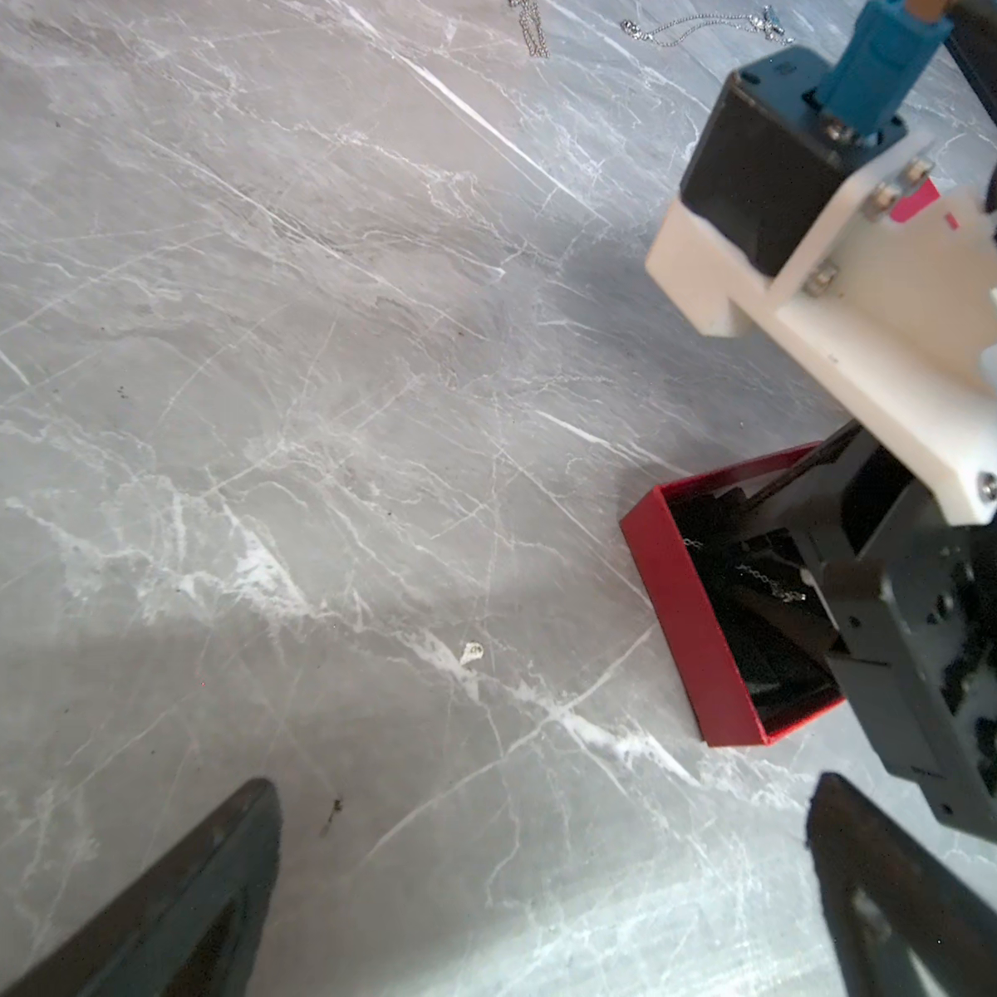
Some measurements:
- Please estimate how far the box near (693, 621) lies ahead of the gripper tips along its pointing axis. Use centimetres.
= 8.5
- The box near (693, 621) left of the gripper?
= Nope
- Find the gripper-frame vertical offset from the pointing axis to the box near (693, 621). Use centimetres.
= down by 3.3
